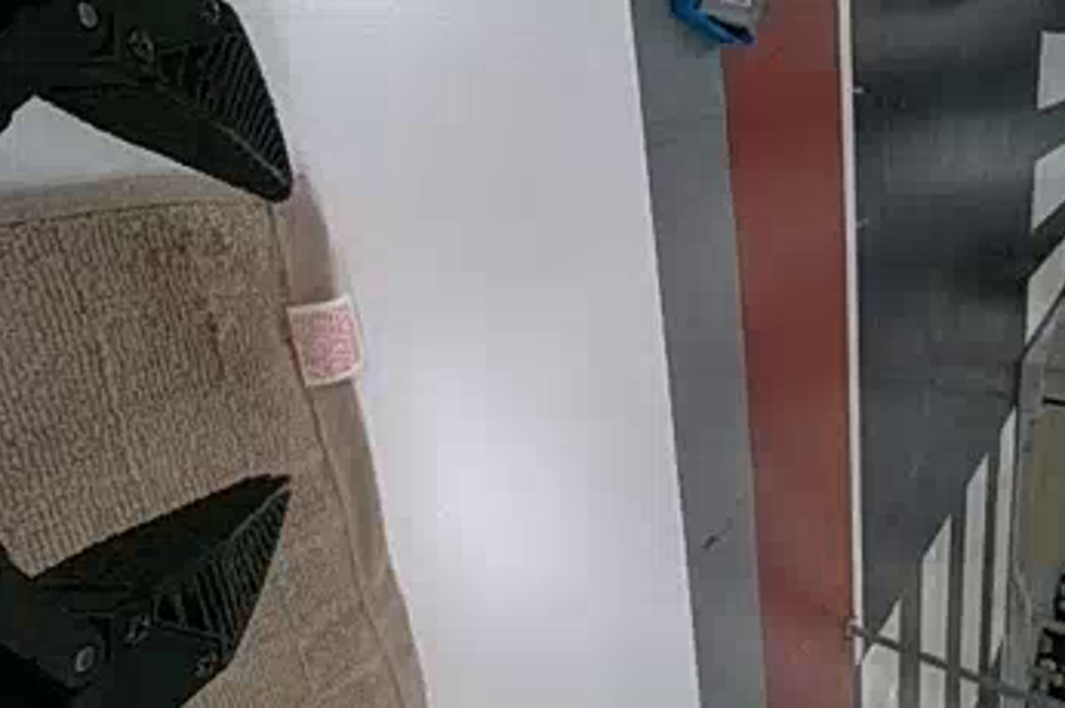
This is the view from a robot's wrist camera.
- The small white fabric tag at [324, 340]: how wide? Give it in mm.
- The breadth of the small white fabric tag at [324, 340] is about 19 millimeters.
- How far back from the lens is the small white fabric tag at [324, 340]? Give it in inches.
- The small white fabric tag at [324, 340] appears at a camera distance of 8.5 inches.
